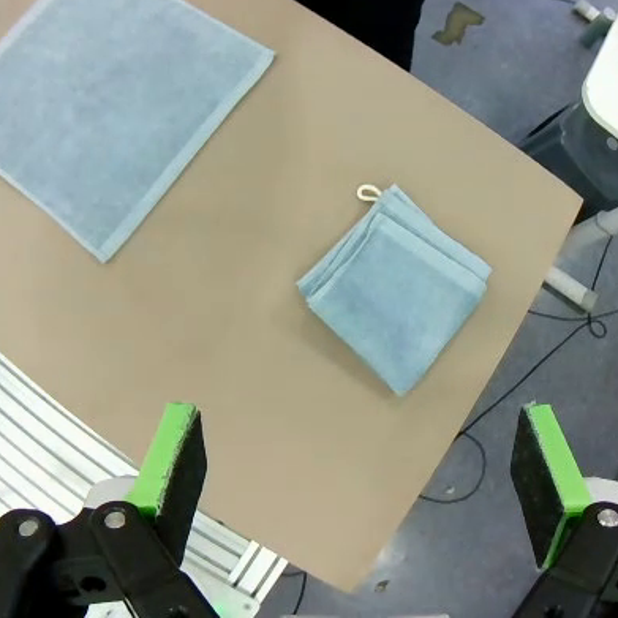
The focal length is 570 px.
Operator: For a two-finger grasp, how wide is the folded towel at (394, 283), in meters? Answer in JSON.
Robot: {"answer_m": 0.172}
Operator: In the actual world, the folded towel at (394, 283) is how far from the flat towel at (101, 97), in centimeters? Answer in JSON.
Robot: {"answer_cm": 44.2}
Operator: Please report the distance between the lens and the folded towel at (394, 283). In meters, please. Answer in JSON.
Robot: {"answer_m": 0.663}
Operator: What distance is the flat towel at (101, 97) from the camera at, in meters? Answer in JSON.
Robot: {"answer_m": 0.668}
